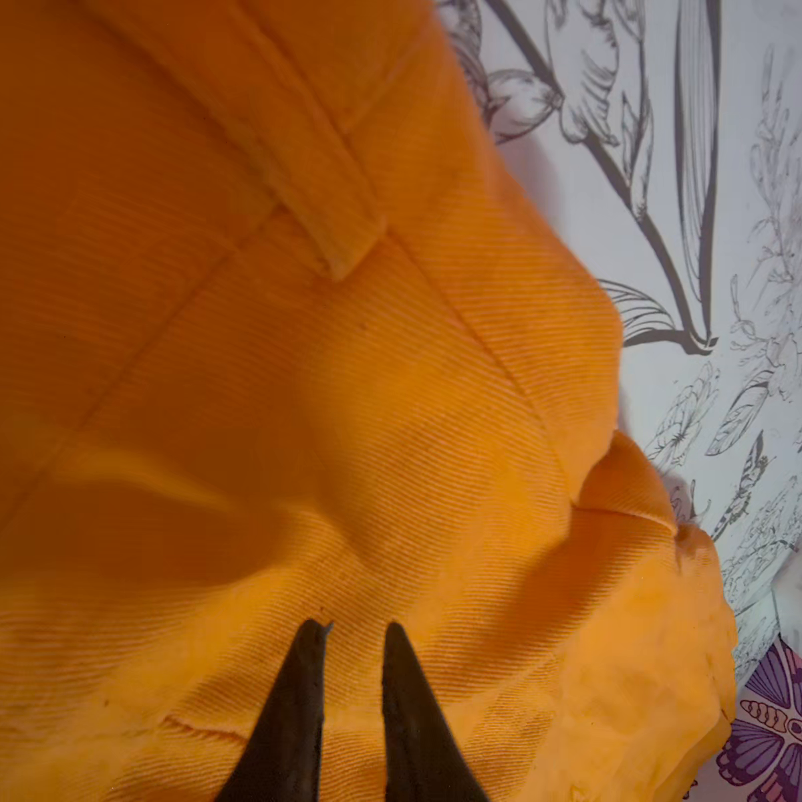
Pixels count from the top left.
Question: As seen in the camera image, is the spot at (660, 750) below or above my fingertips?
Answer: Below

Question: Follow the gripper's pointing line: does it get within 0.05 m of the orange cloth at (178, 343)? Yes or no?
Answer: No

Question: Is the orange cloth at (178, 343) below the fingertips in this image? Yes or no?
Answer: No

